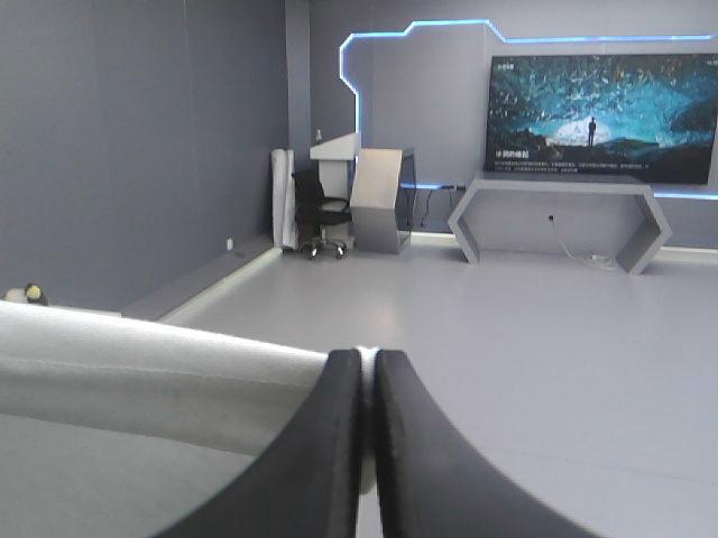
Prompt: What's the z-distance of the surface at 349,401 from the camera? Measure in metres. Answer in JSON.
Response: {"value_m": 0.096}

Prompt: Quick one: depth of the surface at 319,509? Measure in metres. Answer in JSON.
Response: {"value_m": 0.065}

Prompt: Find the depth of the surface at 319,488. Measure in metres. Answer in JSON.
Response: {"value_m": 0.070}

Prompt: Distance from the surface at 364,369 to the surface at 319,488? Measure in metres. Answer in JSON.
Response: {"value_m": 0.041}

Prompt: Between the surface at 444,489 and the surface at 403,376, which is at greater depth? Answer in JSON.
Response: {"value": "surface at 403,376"}

